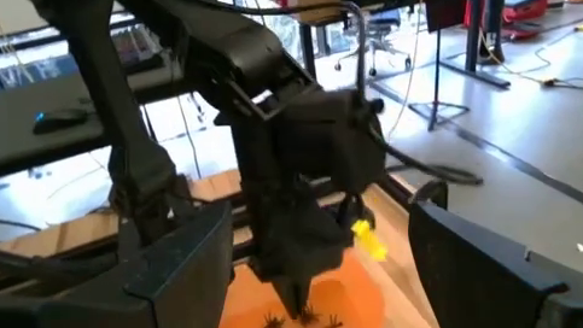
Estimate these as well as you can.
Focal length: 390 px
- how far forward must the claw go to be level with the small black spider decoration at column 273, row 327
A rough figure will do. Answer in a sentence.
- For the fingertips to be even with the small black spider decoration at column 273, row 327, the arm must advance 26 cm.
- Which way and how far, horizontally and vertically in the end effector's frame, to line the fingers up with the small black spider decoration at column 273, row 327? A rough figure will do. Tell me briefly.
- You'd move 3 cm left and 30 cm down.
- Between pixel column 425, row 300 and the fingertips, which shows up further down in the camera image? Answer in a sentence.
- In the camera image, pixel column 425, row 300 appears further down.
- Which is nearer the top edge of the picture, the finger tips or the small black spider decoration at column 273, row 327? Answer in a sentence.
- The finger tips are nearer the top of the picture than the small black spider decoration at column 273, row 327.
